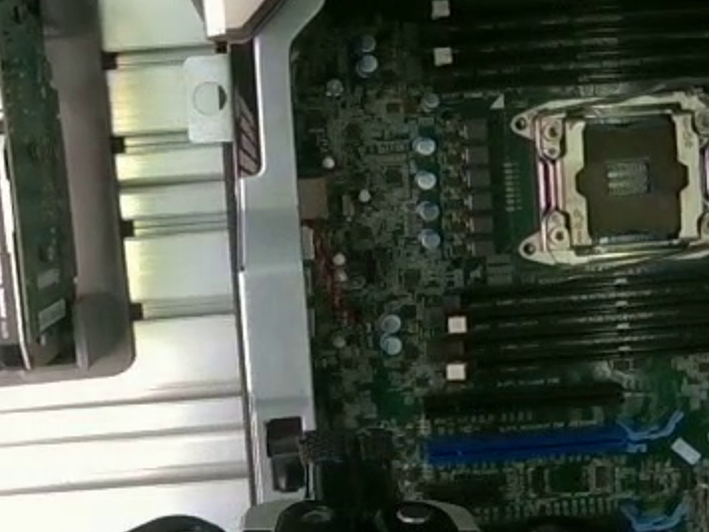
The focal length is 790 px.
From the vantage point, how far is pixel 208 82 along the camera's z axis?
0.213 metres

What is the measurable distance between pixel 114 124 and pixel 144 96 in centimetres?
1.9

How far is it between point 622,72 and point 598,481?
18.5 cm

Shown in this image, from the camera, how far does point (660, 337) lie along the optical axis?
0.365 m

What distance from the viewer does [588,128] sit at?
354 mm

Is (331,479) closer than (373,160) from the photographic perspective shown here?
Yes

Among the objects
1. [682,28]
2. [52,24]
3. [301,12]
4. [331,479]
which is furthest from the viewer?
[682,28]

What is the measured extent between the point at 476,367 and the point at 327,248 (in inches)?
3.36

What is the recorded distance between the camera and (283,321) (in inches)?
8.01

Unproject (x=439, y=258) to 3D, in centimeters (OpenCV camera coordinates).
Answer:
(3.8, -0.4, 35.6)

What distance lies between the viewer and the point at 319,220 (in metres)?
0.348

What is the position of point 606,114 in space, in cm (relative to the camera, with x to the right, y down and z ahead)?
(11.3, -6.8, 35.3)

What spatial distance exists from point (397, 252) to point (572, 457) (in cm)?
12.4

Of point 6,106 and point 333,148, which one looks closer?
point 6,106

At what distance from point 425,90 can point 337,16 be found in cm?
5.1

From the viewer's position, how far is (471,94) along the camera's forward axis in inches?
13.81

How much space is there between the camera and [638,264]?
361mm

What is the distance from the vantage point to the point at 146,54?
1.185ft

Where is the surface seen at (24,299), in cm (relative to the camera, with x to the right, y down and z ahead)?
(-12.2, 1.3, 28.6)

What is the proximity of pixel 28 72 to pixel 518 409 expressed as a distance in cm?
25.4

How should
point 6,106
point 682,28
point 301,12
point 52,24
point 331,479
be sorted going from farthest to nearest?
point 682,28 → point 52,24 → point 6,106 → point 301,12 → point 331,479

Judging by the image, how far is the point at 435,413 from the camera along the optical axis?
35.9cm

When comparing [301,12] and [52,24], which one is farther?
[52,24]
